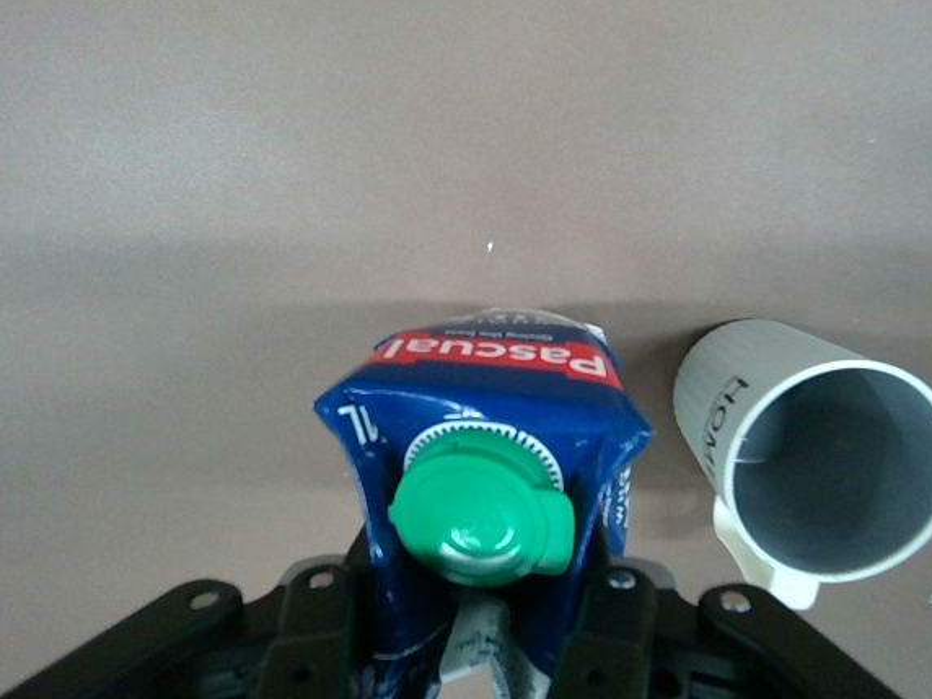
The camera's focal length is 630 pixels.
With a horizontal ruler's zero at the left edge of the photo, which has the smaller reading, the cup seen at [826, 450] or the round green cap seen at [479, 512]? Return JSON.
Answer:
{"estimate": "the round green cap"}
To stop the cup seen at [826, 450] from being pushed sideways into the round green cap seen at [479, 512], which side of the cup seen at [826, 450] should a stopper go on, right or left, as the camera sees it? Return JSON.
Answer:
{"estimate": "left"}
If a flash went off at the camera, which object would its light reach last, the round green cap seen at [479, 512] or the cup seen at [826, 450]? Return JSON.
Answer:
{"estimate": "the cup"}
